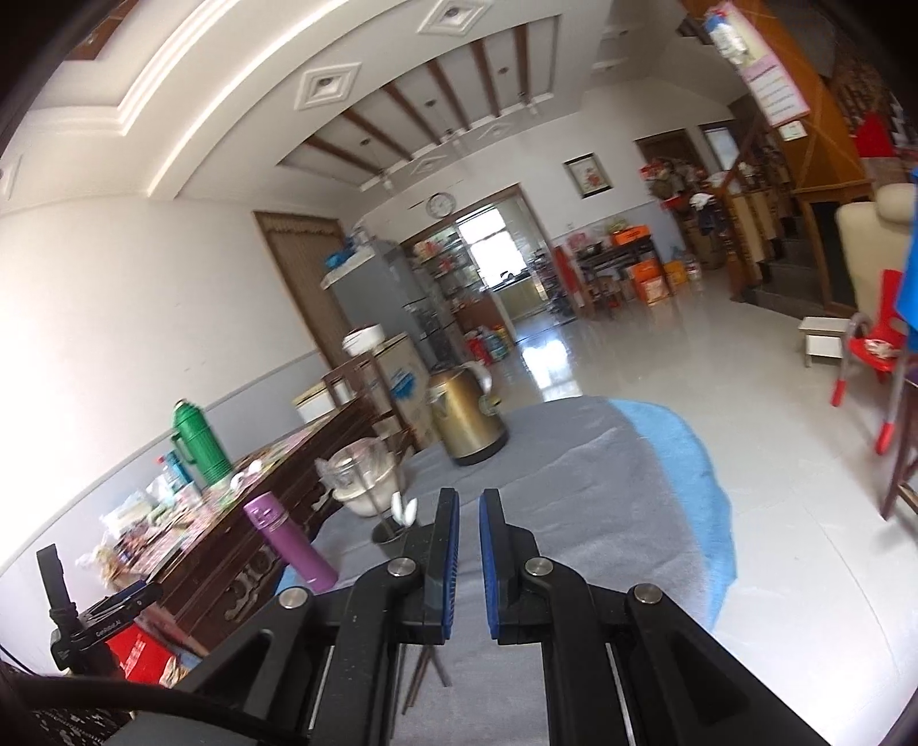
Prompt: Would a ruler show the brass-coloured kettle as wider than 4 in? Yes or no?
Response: yes

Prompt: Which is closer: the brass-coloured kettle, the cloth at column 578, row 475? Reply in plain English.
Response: Between the brass-coloured kettle and the cloth at column 578, row 475, the one that comes first in depth is the cloth.

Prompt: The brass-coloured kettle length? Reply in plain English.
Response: Based on the photo, the length of the brass-coloured kettle is estimated at 8.6 in.

